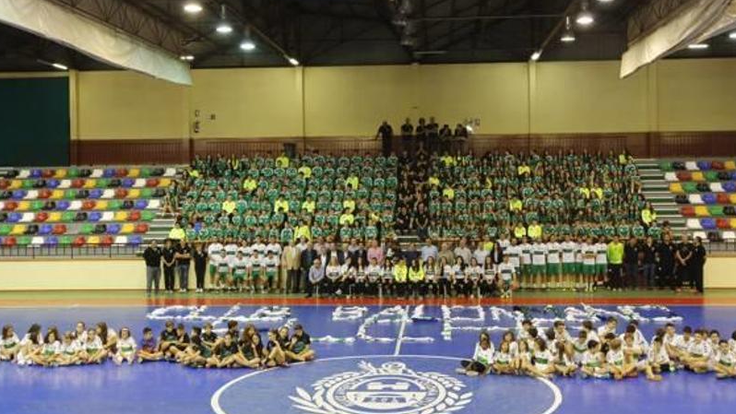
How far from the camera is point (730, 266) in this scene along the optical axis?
26443 millimetres

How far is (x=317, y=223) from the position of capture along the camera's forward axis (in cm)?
2869

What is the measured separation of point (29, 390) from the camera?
45.5 ft

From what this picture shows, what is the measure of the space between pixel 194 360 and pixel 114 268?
1399 centimetres

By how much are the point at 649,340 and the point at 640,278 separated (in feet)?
30.4

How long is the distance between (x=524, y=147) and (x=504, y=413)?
1048 inches

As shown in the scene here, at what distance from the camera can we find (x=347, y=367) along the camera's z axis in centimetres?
1499

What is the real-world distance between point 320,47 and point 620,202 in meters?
16.9

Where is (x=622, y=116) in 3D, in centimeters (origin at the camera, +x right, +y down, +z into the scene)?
(1247, -444, 3661)

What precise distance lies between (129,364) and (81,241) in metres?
15.8

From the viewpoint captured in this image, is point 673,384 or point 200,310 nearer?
point 673,384

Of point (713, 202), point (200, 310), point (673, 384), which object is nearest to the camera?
point (673, 384)

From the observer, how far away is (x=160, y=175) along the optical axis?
3560cm

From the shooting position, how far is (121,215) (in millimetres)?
32127

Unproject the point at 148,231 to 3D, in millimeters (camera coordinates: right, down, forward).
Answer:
(-8981, 1020, 30916)

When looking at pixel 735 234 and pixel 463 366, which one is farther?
pixel 735 234

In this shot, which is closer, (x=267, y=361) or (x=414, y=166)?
(x=267, y=361)

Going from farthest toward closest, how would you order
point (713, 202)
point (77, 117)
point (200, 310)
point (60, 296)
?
point (77, 117) > point (713, 202) > point (60, 296) > point (200, 310)

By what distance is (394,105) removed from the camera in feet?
124

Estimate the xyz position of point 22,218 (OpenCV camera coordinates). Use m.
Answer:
(-14.69, 0.51, 32.15)

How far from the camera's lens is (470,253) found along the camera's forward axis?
2526 cm

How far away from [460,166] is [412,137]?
4.02m

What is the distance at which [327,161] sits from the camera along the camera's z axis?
110 ft
